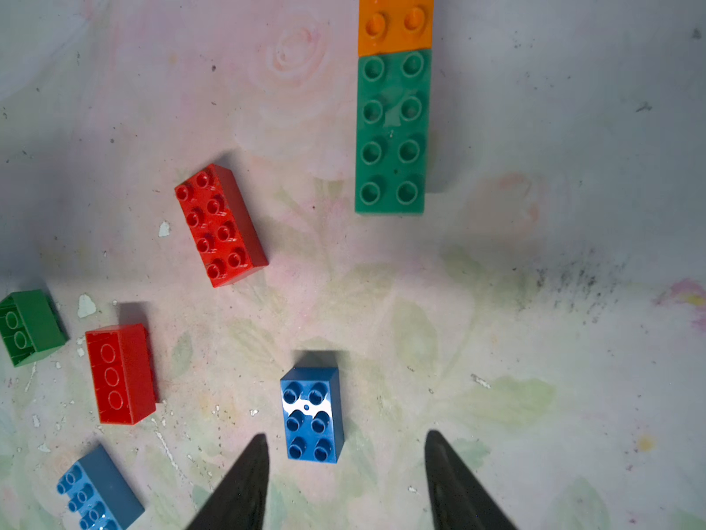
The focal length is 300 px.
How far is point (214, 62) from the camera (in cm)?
19.5
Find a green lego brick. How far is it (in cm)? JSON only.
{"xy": [392, 113], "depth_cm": 13.1}
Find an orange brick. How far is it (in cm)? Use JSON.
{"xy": [395, 23], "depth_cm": 12.8}
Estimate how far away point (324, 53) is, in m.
0.176
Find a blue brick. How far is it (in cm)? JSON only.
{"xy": [310, 385], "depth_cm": 17.7}
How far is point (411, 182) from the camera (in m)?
0.132
